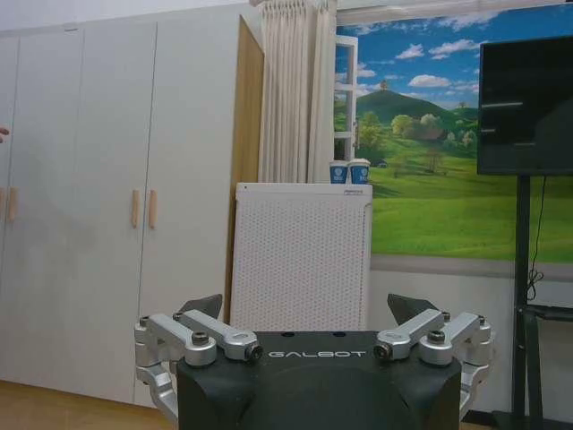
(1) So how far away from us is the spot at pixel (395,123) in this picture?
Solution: 1.8 meters
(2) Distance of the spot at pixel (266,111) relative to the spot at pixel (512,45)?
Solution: 1.1 meters
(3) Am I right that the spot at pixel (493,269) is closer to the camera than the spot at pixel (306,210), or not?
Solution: no
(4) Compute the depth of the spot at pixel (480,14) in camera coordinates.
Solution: 1.7 meters
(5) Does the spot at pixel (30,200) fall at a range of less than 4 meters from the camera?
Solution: yes
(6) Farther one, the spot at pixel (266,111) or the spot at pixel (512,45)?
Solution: the spot at pixel (266,111)
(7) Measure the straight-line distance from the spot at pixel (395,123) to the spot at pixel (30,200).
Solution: 1.8 meters
